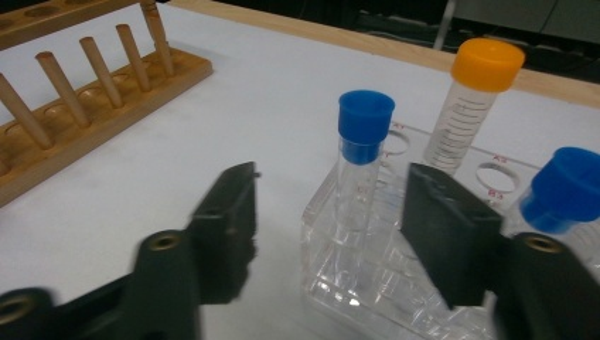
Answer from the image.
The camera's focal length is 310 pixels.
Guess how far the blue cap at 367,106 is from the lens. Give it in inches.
3.6 inches
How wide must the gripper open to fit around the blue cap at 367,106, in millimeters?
15 millimeters
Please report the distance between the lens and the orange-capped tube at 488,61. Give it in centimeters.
10.2 centimeters
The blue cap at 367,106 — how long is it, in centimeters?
2.3 centimeters
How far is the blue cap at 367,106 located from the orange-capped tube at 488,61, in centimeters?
4.8 centimeters
